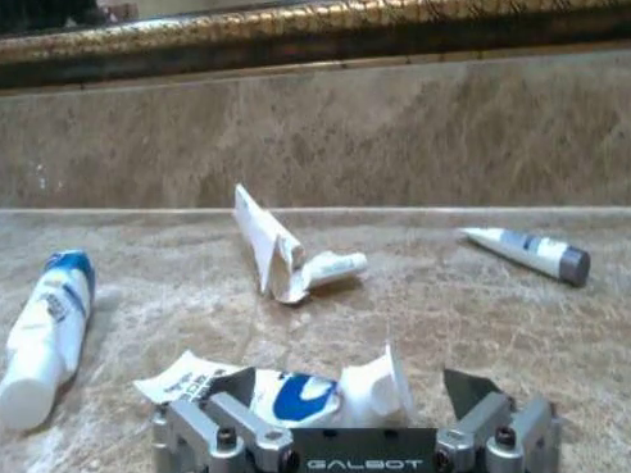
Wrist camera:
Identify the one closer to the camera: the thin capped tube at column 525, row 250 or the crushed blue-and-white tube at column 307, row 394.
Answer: the crushed blue-and-white tube
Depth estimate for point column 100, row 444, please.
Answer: roughly 22.7 cm
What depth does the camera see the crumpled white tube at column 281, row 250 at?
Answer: roughly 33.1 cm
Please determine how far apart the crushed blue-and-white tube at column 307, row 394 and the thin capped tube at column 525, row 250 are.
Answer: roughly 22.2 cm
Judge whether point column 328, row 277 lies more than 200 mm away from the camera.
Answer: yes
